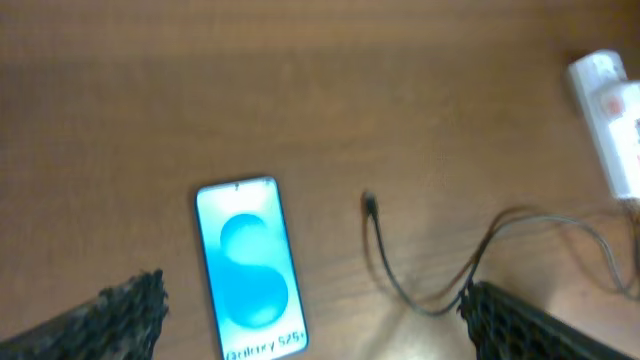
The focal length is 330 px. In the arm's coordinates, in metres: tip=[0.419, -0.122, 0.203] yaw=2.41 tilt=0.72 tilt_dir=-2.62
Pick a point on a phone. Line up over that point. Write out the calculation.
Phone: at (261, 324)
Spot straight below the gripper: (257, 266)
Error right in the image ≈ 0.006 m
Error up in the image ≈ -0.050 m
Image right, in the arm's axes = (cos(yaw), sin(yaw)) = (cos(2.41), sin(2.41)) = (-0.744, 0.668)
Image up, in the arm's axes = (-sin(yaw), cos(yaw)) = (-0.668, -0.744)
Move = error right × image right + error up × image up = 0.006 × (-0.744, 0.668) + (-0.050) × (-0.668, -0.744) = (0.029, 0.041) m
Target = tip + move = (0.419, -0.122) + (0.029, 0.041) = (0.448, -0.081) m
Distance to move = √(0.029² + 0.041²) = 0.050 m
Already lined up (within 0.02 m)? 0.050 ≥ 0.02, so no
